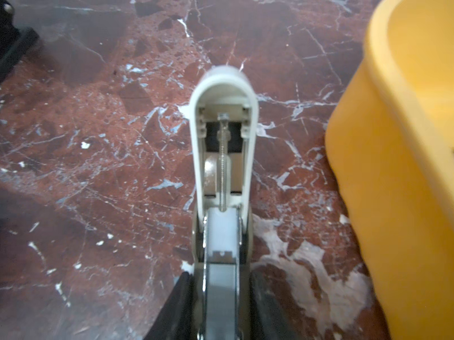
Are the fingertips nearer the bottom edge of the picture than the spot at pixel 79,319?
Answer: nope
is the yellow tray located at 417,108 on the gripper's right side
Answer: yep
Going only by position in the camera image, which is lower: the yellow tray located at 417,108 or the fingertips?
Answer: the fingertips
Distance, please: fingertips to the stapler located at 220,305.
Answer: around 1.7 centimetres
